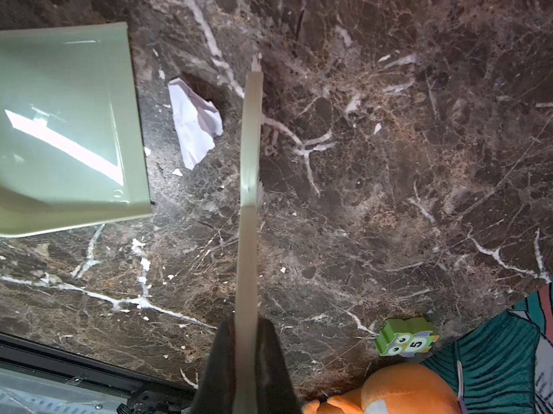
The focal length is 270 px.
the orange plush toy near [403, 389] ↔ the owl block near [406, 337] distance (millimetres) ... 65
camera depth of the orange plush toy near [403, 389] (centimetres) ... 35
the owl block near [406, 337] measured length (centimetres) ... 8
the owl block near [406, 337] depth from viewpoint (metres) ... 0.34
